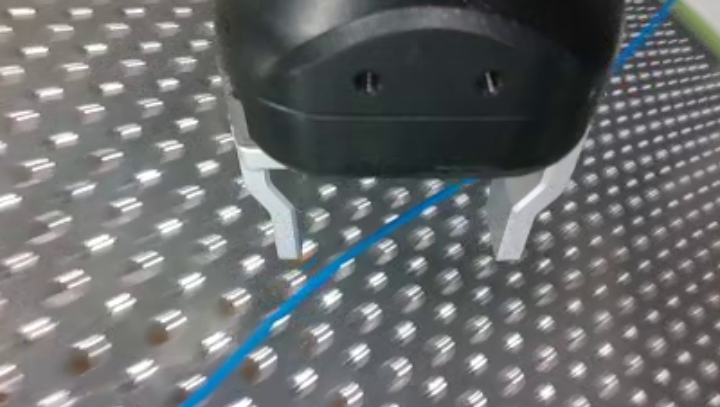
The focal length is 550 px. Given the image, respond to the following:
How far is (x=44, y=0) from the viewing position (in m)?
0.207

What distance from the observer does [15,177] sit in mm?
162

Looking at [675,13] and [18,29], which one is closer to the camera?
[18,29]

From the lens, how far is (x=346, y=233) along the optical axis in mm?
199

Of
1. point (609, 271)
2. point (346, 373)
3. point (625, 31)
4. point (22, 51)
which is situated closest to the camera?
point (346, 373)

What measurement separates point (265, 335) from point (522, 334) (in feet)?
0.325

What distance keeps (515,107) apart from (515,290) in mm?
145

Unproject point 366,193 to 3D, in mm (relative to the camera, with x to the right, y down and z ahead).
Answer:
(2, -4, 215)

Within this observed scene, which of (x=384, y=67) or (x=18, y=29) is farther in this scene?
(x=18, y=29)

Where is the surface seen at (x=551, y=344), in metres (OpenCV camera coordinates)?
(0.073, 0.054, 0.207)

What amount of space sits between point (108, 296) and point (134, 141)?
58 millimetres

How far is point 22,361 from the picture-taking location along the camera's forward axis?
0.440 feet

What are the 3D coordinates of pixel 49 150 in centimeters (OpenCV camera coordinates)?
(-9.7, -1.6, 17.1)

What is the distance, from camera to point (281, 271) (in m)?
0.179

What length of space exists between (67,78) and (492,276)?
0.561 ft

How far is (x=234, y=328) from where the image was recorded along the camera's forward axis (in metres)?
0.161

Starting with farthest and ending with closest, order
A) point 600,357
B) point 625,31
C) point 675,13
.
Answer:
1. point 675,13
2. point 625,31
3. point 600,357

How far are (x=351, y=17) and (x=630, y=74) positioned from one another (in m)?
0.364

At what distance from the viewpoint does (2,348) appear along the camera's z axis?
5.28 inches

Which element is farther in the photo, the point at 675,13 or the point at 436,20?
the point at 675,13

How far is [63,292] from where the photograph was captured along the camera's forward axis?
14.8 centimetres

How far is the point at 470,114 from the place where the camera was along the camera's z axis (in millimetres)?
86

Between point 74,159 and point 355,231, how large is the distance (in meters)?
0.096
